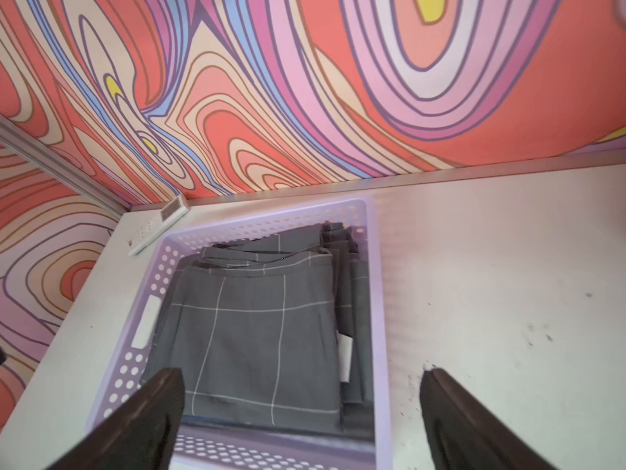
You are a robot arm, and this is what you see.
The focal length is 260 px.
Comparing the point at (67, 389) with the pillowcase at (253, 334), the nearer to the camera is the pillowcase at (253, 334).
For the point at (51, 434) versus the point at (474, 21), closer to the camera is the point at (474, 21).
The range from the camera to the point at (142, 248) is 559 mm.
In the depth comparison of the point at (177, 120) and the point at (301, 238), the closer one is the point at (301, 238).
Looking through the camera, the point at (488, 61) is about 283 mm away.
